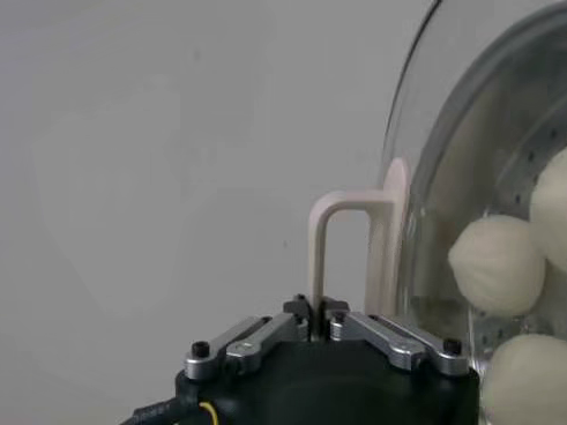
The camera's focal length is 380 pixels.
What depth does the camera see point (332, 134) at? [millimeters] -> ~488mm.
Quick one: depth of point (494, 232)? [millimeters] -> ~269mm.
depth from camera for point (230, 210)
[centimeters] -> ~51.3cm.
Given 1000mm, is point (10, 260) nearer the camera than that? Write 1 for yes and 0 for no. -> 1
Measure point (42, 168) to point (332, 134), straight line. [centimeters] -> ~38.7cm.
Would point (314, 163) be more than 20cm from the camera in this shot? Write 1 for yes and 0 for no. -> 1
